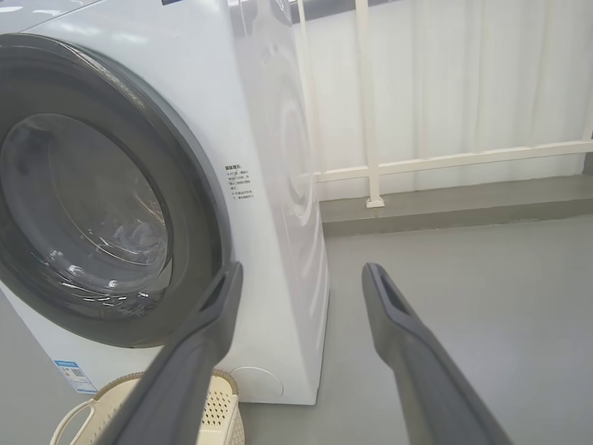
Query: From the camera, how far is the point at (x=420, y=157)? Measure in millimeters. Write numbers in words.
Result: one thousand three hundred thirty-three millimetres
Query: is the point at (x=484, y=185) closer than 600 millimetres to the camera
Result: nope
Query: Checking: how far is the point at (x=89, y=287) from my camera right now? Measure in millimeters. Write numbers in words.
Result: five hundred fifty-nine millimetres
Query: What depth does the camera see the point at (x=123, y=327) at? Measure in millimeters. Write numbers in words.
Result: five hundred thirty-four millimetres
